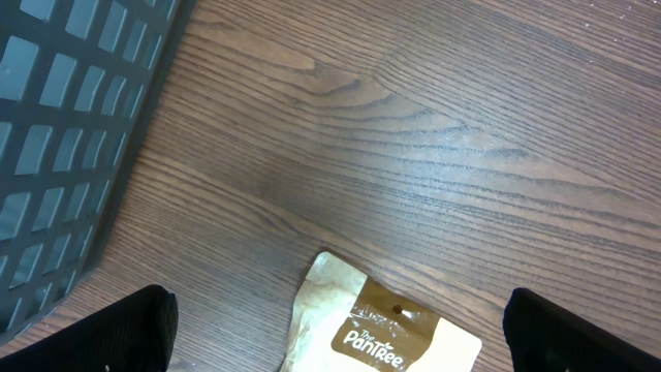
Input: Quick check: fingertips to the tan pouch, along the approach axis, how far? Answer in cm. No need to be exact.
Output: ~12 centimetres
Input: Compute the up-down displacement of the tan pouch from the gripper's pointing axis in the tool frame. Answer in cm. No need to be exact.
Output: down by 15 centimetres
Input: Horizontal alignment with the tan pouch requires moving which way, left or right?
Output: right
